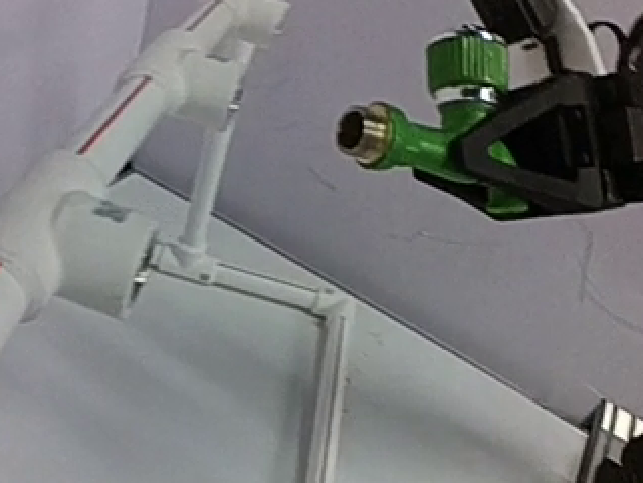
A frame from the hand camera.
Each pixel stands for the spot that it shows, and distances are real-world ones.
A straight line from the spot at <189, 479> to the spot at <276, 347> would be 21 centimetres long.
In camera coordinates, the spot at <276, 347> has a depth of 76 centimetres.
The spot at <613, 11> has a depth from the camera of 61 centimetres.
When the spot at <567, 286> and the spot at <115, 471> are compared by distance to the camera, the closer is the spot at <115, 471>.
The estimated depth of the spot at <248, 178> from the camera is 90 centimetres.
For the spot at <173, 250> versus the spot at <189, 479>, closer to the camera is the spot at <189, 479>.
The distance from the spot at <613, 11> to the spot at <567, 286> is 32 centimetres.
